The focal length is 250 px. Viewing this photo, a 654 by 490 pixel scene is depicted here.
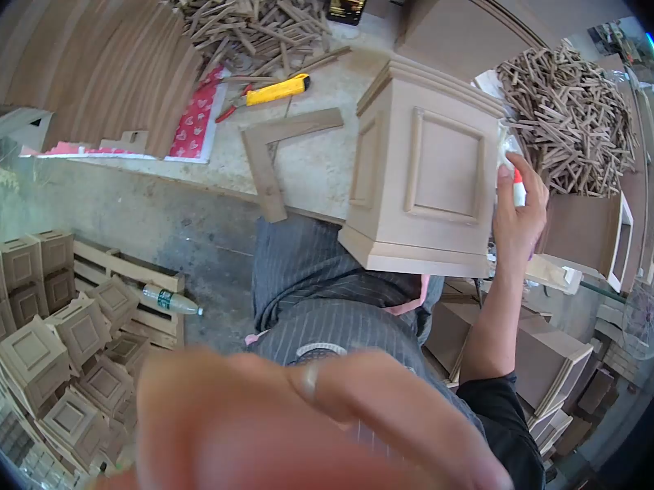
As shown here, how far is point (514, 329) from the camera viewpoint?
0.890ft

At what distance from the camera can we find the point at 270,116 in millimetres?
445

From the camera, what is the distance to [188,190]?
1.017 m

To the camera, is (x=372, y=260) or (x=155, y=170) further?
(x=155, y=170)

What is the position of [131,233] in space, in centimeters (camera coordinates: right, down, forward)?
(-99.9, -5.2, 101.1)

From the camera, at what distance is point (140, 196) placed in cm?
97.7

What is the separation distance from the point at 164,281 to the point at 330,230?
0.925 metres

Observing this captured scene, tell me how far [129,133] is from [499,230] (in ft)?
1.802

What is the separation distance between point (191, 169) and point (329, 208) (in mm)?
291

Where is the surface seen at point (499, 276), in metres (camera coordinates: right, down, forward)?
(0.216, 0.040, 0.261)

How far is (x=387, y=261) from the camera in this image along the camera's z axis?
307mm

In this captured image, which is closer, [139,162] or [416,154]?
[416,154]

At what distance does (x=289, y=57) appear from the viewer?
15.88 inches

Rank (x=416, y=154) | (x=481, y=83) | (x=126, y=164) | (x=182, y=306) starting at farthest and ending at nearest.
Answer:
(x=182, y=306) > (x=481, y=83) > (x=126, y=164) > (x=416, y=154)

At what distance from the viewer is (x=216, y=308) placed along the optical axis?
1.171 metres

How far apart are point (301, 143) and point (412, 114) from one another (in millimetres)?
236

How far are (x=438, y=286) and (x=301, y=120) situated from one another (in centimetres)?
45.1

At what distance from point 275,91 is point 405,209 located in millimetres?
334

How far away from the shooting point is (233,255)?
3.738 ft

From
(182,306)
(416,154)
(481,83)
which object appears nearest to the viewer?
(416,154)

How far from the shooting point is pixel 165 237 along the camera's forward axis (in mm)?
1054

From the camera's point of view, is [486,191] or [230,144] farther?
[230,144]

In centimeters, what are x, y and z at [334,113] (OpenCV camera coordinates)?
(1.7, -25.8, 45.1)
